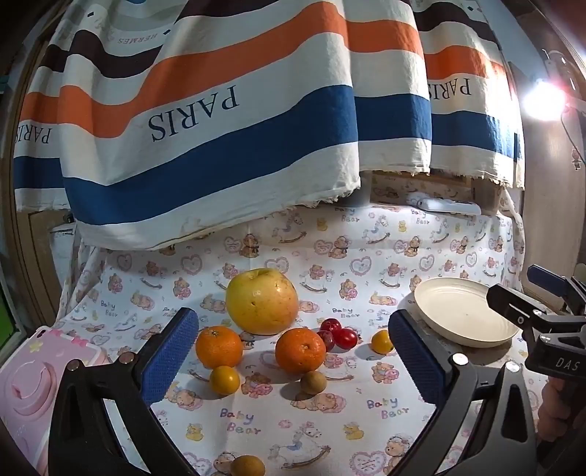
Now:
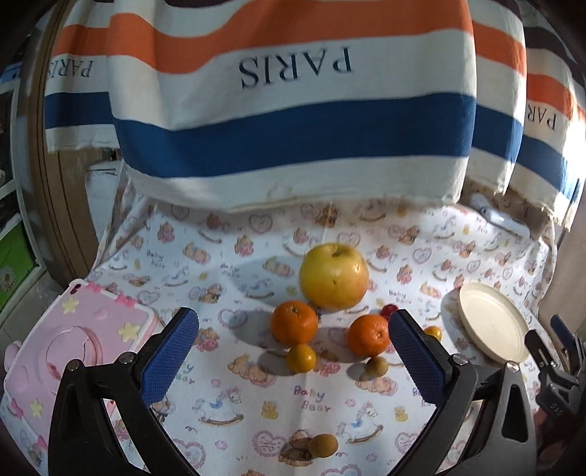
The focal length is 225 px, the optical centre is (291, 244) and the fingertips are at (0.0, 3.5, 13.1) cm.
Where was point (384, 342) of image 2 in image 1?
[315, 355]
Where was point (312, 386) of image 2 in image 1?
[239, 408]
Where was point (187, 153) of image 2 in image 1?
[117, 203]
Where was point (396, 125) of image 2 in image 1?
[279, 139]
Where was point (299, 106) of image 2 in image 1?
[199, 146]
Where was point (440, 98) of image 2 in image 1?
[310, 98]
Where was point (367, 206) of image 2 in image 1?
[284, 228]
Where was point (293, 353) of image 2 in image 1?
[214, 375]
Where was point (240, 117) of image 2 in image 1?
[154, 167]
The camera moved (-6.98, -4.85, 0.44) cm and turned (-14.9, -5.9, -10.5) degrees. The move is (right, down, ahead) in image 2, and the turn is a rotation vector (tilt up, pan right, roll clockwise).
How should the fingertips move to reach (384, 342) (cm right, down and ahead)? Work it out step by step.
In image 1: (315, 355)
Lens distortion: too large to triangulate
Estimated depth ≈ 20.6 cm
Right of the camera ≈ 9.7 cm
Down from the camera ≈ 10.4 cm
Offset = (right, down, depth) - fingertips = (9.7, 10.4, 20.6) - (0.0, 3.5, 13.1) = (9.7, 6.9, 7.5) cm
If I closed now, would that point be between the fingertips? no
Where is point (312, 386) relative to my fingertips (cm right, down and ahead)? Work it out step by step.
In image 1: (239, 408)
Lens distortion: too large to triangulate
Estimated depth ≈ 18.9 cm
Right of the camera ≈ 2.0 cm
Down from the camera ≈ 14.0 cm
Offset = (right, down, depth) - fingertips = (2.0, 14.0, 18.9) - (0.0, 3.5, 13.1) = (2.0, 10.5, 5.8) cm
If I closed now, would that point be between the fingertips? no
